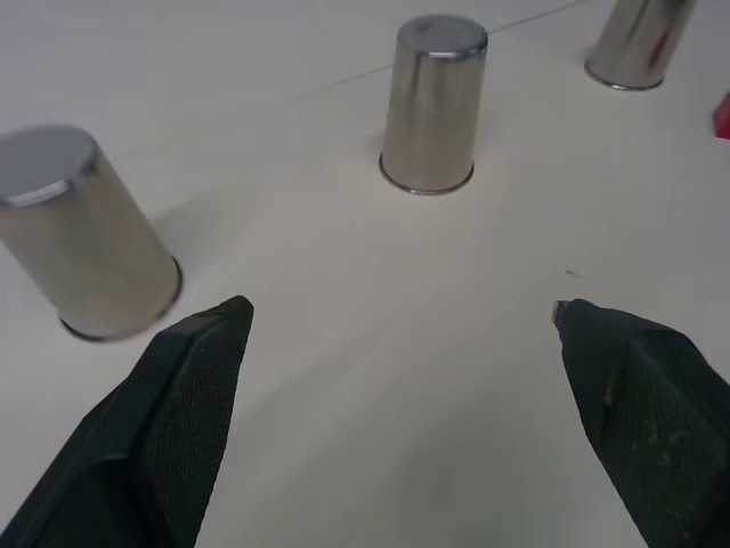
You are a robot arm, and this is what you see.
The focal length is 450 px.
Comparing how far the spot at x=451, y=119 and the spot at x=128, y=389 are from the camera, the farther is the spot at x=451, y=119.
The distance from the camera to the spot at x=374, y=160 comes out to 11 inches.
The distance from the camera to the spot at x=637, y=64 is 13 inches.
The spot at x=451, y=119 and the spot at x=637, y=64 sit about 8 inches from each other.
